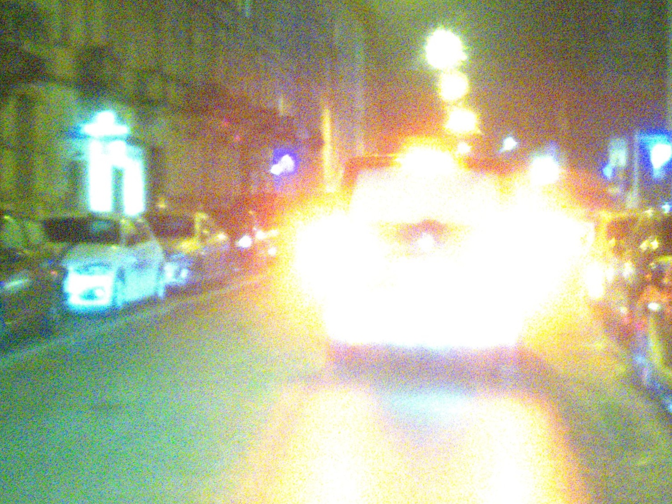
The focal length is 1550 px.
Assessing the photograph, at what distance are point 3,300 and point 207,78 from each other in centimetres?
3533

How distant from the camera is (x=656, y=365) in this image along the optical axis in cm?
1268

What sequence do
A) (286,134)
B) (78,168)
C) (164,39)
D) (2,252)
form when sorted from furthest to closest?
1. (286,134)
2. (164,39)
3. (78,168)
4. (2,252)

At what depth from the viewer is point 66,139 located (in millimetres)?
34615

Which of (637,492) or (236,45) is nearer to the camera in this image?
(637,492)

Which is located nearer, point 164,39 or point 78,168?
point 78,168

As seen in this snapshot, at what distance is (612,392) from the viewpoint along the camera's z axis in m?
12.6

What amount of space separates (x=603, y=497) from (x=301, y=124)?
69.8 metres

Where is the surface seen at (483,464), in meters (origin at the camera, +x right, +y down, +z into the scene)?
(0.86, 1.22, 8.98)

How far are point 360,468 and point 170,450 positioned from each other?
4.23ft

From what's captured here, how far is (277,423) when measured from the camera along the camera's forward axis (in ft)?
34.4

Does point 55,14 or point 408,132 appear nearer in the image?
point 408,132

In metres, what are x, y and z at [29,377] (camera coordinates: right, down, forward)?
(-2.65, 1.08, 13.47)

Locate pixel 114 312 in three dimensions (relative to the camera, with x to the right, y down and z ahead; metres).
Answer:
(-2.97, 0.81, 20.83)

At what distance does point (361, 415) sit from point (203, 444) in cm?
186

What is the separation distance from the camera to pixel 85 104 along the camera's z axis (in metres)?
34.6

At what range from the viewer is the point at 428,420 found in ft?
35.3

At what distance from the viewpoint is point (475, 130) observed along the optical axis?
13.3m

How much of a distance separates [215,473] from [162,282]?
1477cm

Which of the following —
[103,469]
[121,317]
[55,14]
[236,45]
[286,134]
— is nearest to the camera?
[103,469]

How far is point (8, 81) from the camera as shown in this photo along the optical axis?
30874 mm

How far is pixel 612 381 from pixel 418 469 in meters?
4.62

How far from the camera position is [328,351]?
13539 mm
